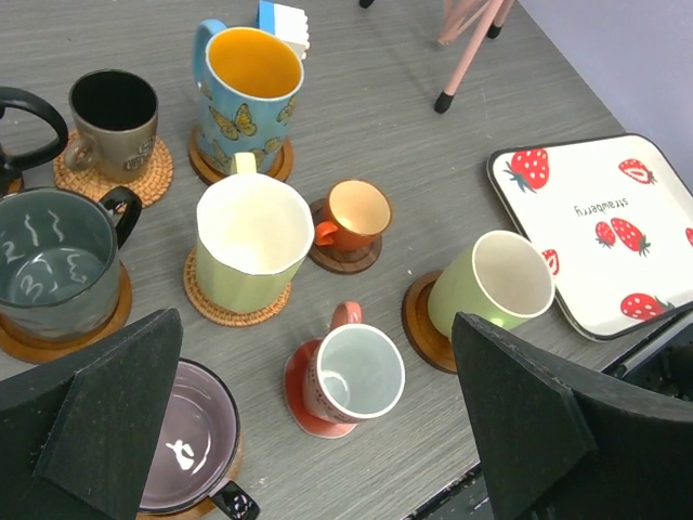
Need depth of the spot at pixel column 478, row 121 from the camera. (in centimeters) 65.7
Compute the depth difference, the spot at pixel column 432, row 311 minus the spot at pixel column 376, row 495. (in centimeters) 7.4
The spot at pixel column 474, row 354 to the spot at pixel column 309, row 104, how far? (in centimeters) 49.2
